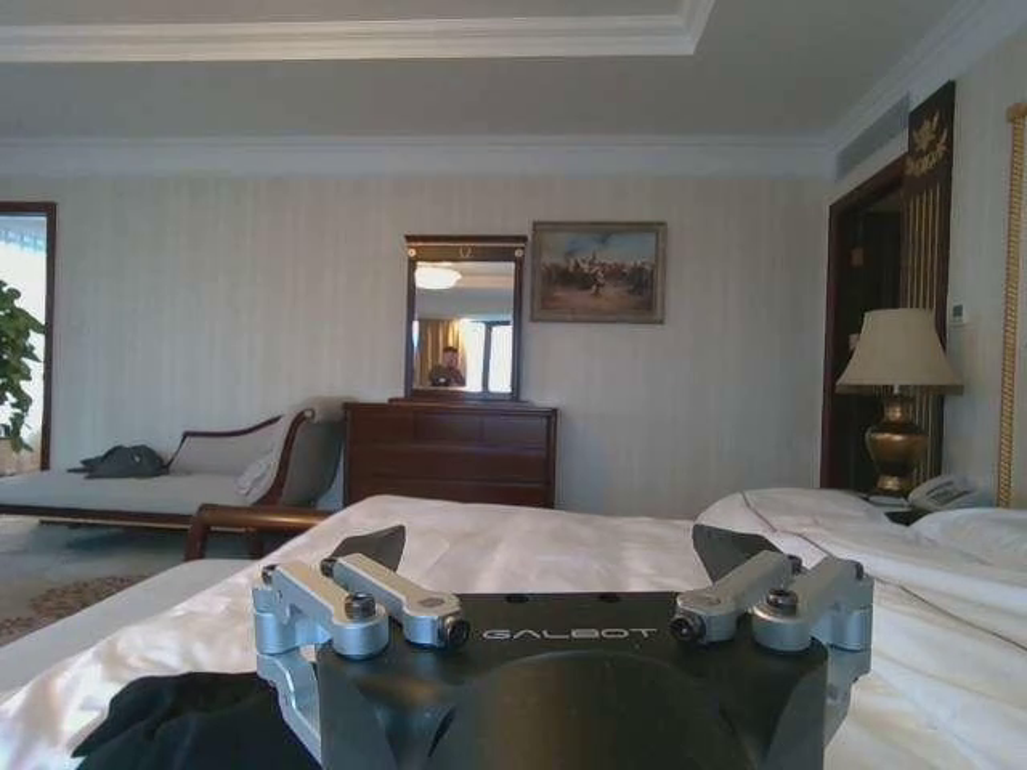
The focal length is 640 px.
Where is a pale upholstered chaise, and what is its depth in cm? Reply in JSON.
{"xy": [280, 461], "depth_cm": 303.8}
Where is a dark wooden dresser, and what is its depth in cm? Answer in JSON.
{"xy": [466, 453], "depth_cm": 322.0}
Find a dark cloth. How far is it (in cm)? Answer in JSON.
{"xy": [190, 721], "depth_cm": 50.7}
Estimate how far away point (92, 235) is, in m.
3.78
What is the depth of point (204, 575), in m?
1.67
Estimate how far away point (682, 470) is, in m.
3.56
